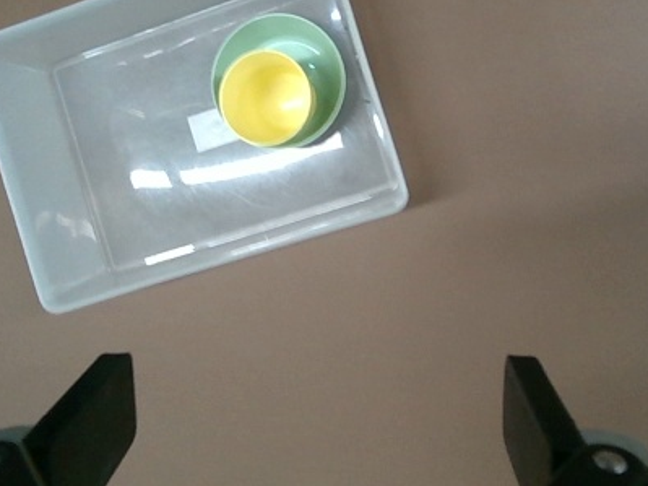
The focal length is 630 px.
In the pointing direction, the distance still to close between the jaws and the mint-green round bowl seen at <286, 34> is 0.410 metres.
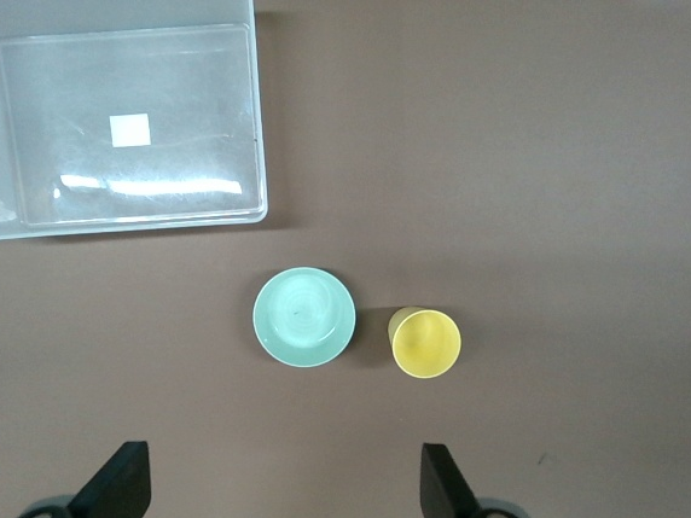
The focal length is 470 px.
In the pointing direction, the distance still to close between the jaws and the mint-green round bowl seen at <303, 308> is 0.425 metres.
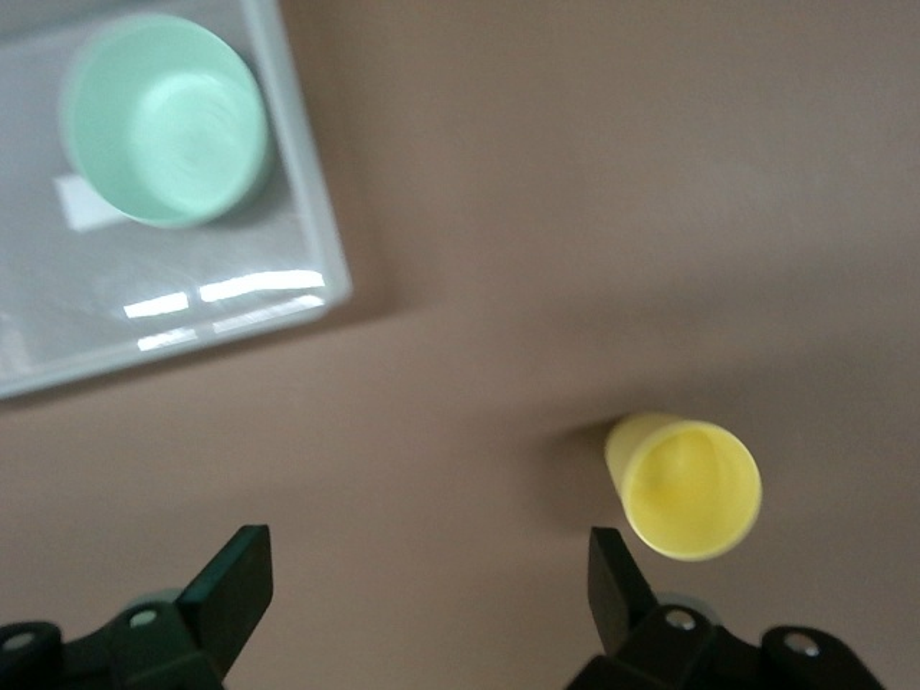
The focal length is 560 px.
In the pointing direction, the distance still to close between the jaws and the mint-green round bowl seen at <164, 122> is 0.224 metres.
